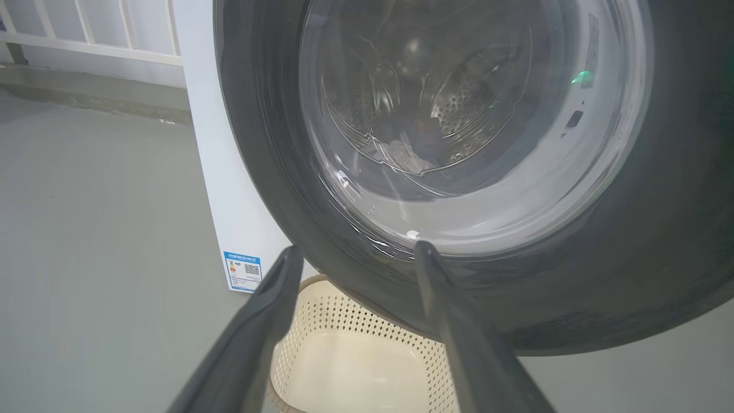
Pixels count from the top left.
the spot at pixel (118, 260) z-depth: 58.1 cm
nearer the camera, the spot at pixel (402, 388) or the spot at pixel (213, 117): The spot at pixel (213, 117)
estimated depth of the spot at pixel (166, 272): 58.3 cm
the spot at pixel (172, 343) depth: 47.5 cm
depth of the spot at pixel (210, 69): 31.5 cm
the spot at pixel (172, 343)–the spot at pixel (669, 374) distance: 101.0 cm
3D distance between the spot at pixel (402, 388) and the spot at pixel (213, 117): 52.6 cm
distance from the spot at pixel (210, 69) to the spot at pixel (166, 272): 47.5 cm
